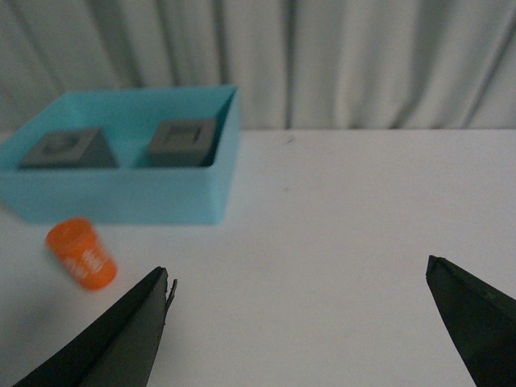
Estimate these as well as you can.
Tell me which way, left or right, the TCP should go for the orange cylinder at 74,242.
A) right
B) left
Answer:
B) left
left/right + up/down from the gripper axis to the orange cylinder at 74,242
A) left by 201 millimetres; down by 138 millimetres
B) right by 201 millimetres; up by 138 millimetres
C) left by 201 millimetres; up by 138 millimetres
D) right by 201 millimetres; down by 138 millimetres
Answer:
A) left by 201 millimetres; down by 138 millimetres
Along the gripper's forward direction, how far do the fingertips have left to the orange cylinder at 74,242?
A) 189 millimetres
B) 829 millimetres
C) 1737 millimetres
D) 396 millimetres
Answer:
A) 189 millimetres
